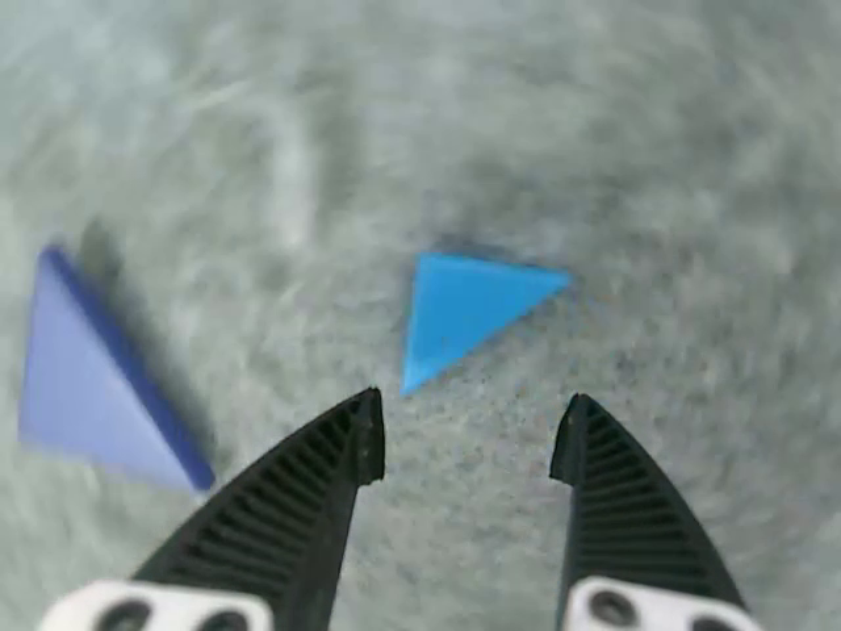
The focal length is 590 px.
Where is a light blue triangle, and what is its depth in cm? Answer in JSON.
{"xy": [468, 310], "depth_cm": 14.7}
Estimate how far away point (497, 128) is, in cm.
14.4
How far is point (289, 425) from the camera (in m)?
0.16
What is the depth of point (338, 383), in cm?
16.0
